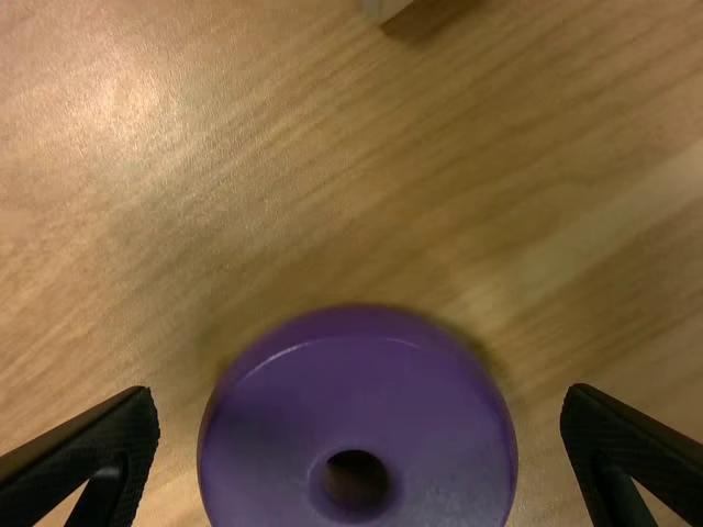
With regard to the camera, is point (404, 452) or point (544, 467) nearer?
point (404, 452)

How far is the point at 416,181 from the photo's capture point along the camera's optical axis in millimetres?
106

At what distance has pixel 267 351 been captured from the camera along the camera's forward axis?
9.4 centimetres

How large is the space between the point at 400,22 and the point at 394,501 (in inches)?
4.35

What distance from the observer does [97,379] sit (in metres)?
0.116

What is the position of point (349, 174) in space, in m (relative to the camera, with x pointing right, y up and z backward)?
(-0.001, 0.022, -0.106)

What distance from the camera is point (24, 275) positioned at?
111 mm

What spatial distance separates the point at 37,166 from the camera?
106 millimetres

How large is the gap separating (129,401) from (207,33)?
83 mm

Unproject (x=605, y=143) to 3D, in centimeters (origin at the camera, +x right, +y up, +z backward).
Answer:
(6.1, 2.9, -10.4)

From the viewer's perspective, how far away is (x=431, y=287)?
0.363 feet

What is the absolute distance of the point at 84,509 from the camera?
61mm

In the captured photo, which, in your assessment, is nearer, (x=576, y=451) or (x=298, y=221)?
(x=576, y=451)

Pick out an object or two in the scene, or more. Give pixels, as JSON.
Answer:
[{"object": "purple ring", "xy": [264, 450]}]

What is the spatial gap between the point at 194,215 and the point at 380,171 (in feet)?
0.157

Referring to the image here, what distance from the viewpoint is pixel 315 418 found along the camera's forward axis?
93 mm
